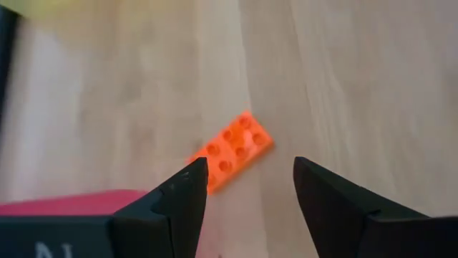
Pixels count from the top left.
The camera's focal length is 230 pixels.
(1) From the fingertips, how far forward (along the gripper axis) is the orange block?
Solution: Around 64 mm
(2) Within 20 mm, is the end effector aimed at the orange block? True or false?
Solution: True
